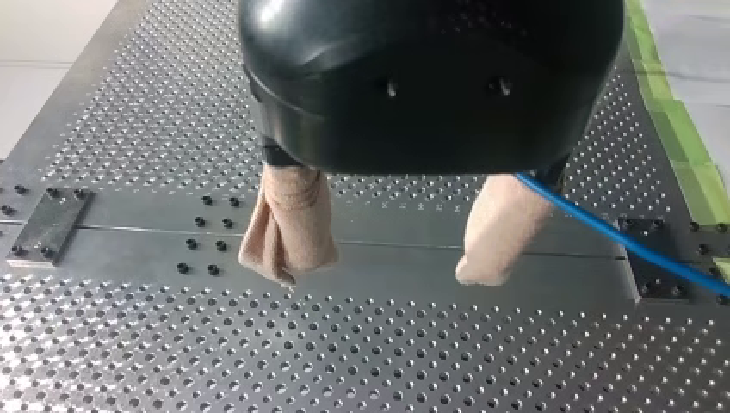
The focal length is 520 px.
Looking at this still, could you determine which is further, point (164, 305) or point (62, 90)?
point (62, 90)

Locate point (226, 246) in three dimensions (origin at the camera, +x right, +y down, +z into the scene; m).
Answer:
(-0.149, 0.025, 0.540)

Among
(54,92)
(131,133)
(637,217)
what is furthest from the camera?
(54,92)

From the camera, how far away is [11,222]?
1.830ft

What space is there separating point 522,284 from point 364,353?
0.172 m

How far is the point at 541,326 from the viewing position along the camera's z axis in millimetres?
486

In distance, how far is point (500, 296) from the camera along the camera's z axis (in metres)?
0.505

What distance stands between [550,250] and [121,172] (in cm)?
48.5

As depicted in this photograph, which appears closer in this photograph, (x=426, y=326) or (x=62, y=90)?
(x=426, y=326)

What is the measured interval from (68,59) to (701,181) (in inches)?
33.63

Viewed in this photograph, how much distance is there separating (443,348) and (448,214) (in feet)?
0.521

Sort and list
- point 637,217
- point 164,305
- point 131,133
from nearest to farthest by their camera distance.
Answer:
1. point 164,305
2. point 637,217
3. point 131,133

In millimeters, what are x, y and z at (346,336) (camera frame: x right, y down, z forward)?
(-22, 104, 479)

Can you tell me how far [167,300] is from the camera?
0.503 metres

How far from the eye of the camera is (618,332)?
48.2 cm

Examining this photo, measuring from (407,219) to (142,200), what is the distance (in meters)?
0.293

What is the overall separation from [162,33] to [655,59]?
72.2 centimetres

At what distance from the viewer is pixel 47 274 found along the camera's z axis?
518mm

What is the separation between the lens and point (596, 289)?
20.14 inches

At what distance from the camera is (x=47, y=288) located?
0.509 m

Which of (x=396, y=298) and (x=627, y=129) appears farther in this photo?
(x=627, y=129)

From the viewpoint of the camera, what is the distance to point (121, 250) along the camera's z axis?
0.537 metres

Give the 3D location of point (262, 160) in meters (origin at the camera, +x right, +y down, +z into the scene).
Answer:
(-0.129, -0.073, 0.621)
